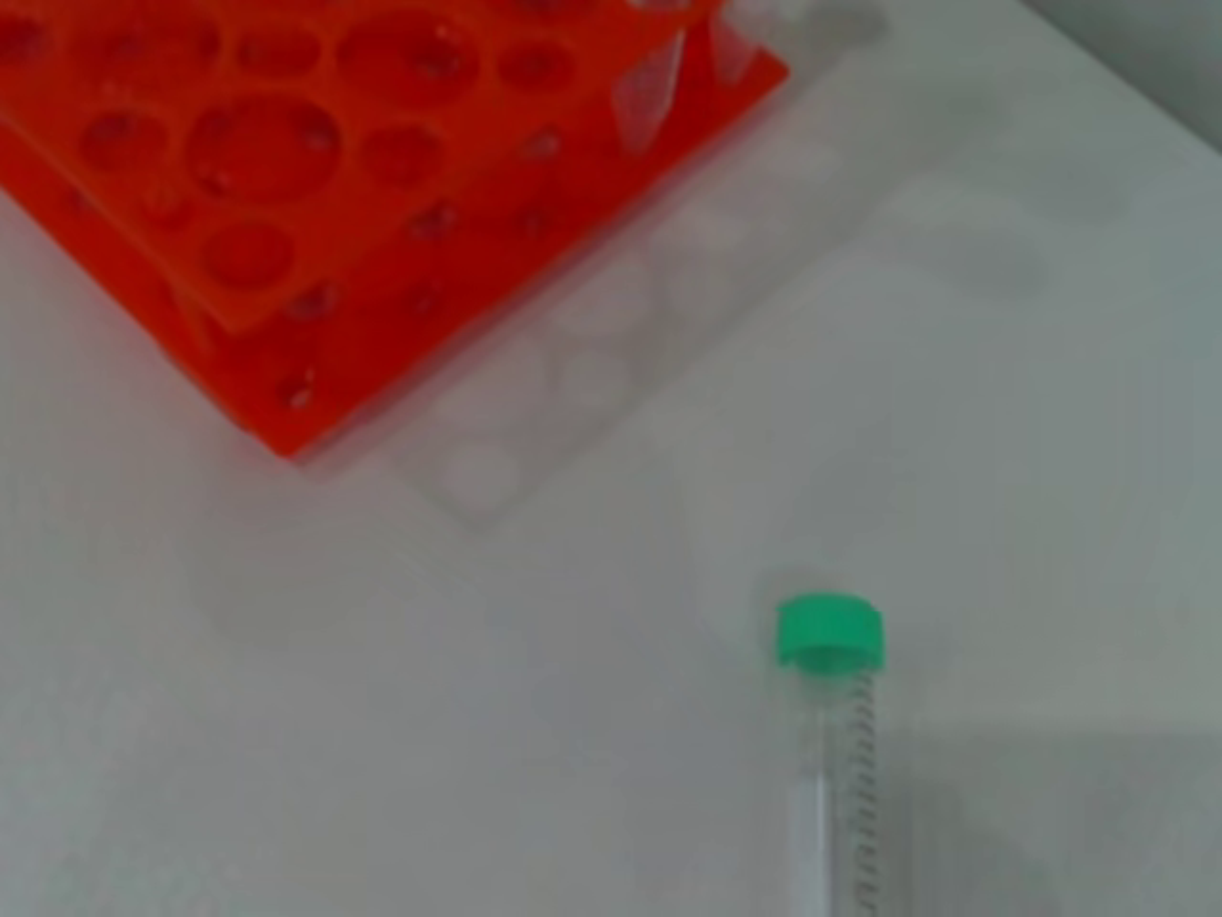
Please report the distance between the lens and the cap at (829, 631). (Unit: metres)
0.256 m
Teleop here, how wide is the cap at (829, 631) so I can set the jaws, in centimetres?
2.4 cm
